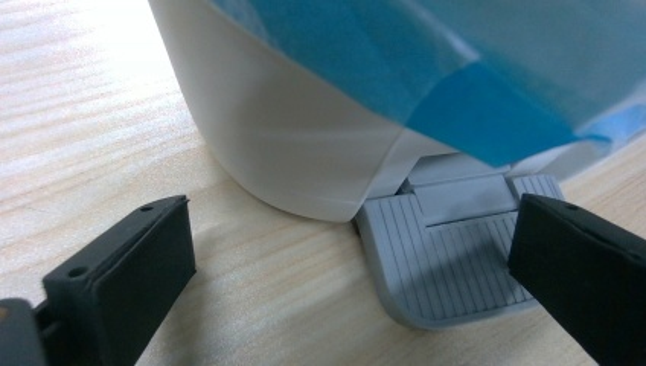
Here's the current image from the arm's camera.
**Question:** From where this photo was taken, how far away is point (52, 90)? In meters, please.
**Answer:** 0.124 m.

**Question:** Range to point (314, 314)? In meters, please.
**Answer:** 0.096 m.

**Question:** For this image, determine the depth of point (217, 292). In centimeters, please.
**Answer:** 9.6 cm.

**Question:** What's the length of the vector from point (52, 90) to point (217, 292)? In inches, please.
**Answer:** 4.0 in.

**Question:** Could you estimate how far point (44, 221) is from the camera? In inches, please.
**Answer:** 3.9 in.

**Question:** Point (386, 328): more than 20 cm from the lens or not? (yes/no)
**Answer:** No.

